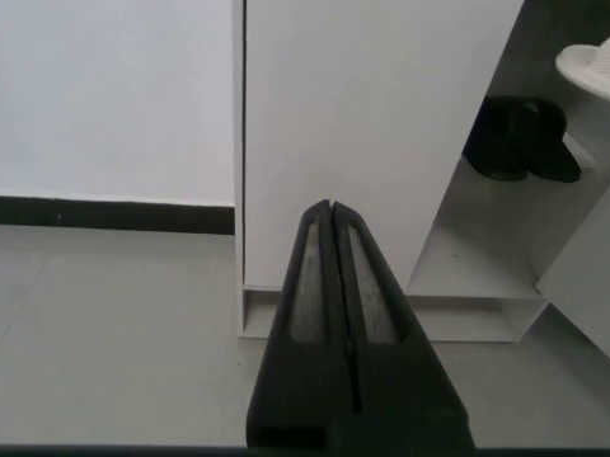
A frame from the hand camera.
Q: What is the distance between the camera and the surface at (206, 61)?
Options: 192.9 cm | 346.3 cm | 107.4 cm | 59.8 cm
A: 59.8 cm
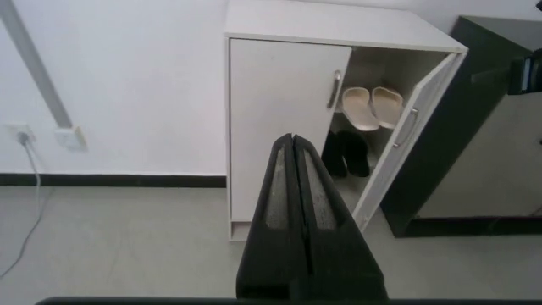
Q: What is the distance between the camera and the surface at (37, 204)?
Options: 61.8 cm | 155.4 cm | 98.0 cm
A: 98.0 cm
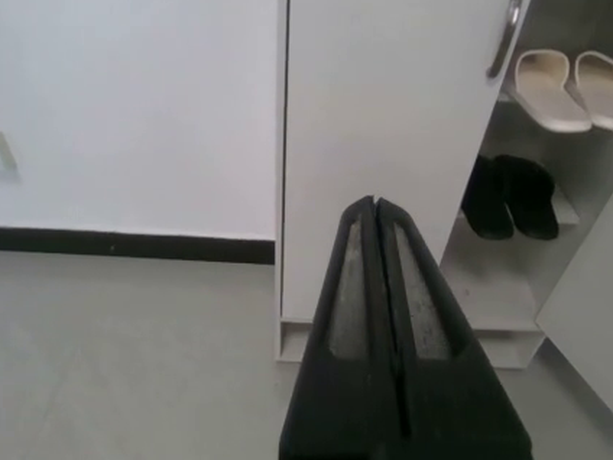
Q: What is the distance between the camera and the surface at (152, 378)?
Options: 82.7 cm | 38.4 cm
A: 82.7 cm
